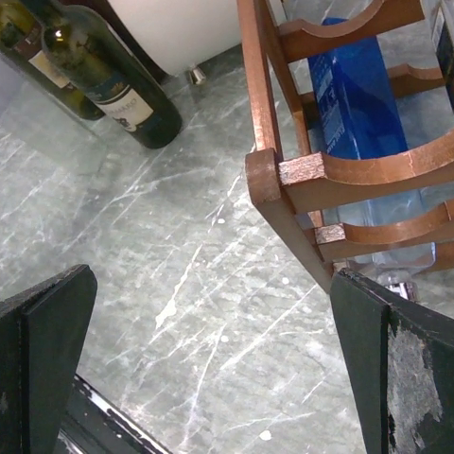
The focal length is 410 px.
For alignment with the dark-capped bottle near [88, 54], what lateral step should the arm take? (Unit: mm) No need to be exact.
left by 142 mm

For alignment with the blue bottle near [360, 123], what lateral step should the arm take? (Unit: mm) No need to be exact.
right by 132 mm

For alignment with the scalloped rail near [327, 182], what lateral step should the arm take? (Unit: mm) No need to be exact.
right by 55 mm

Approach-axis distance from fingertips to the dark-capped bottle near [88, 54], please. (Unit: mm) No need to be exact.
330 mm

How far to go forward till I'm level with the blue bottle near [360, 123]? (Unit: mm) No need to be exact.
246 mm

